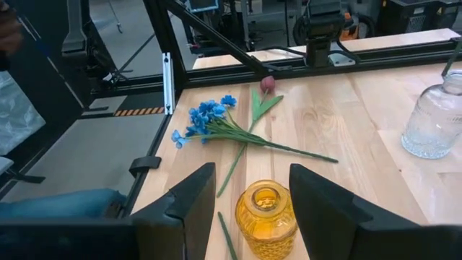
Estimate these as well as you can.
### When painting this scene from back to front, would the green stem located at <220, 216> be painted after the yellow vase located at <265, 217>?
No

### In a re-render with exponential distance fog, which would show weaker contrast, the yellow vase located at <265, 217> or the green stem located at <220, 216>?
The green stem

